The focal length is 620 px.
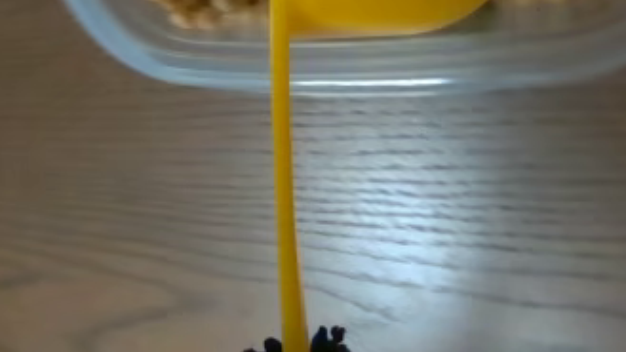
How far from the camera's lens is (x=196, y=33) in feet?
0.540

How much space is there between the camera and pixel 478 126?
0.703 feet

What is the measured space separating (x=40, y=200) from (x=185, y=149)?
0.324 ft

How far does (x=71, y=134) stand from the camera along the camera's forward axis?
0.283m

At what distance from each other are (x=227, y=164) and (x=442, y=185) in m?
0.089

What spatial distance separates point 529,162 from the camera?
0.701 feet

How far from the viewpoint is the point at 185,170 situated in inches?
10.53

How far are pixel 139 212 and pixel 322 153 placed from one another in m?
0.101

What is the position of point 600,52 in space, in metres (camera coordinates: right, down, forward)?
(0.056, -0.024, 0.123)

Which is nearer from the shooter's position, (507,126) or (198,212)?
(507,126)

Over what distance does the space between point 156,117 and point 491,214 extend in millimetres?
141

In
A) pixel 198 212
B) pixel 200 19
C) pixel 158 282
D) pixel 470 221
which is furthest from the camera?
pixel 158 282

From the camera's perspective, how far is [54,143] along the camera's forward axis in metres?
0.288

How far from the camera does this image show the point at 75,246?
1.031ft

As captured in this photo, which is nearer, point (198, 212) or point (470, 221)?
point (470, 221)

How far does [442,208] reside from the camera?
0.232 meters

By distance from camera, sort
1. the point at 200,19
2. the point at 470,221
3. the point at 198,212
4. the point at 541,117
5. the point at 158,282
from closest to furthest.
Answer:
the point at 200,19
the point at 541,117
the point at 470,221
the point at 198,212
the point at 158,282

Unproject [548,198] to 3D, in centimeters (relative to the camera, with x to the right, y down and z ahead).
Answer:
(8.1, 0.8, 21.6)

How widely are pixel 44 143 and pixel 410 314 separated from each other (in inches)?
7.37

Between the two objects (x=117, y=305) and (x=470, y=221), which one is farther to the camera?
(x=117, y=305)

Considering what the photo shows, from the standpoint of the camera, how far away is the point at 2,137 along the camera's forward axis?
0.982 feet

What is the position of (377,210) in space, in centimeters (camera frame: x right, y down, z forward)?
(2.5, 1.3, 24.2)

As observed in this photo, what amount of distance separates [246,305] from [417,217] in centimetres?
9.8
